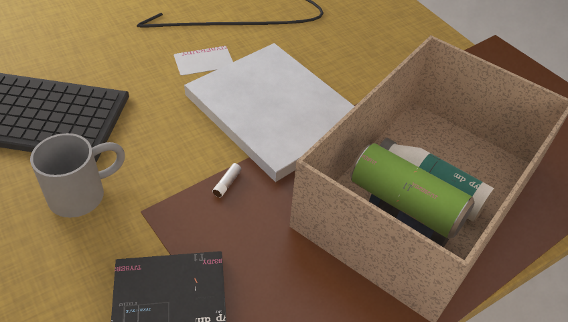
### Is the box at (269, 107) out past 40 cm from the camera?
yes

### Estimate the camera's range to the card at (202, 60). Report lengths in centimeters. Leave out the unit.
90.4

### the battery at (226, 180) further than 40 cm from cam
yes

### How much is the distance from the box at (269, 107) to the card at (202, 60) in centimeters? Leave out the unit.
16.6

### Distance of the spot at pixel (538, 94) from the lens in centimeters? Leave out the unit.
72.1

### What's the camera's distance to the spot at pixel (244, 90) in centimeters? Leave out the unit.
83.0

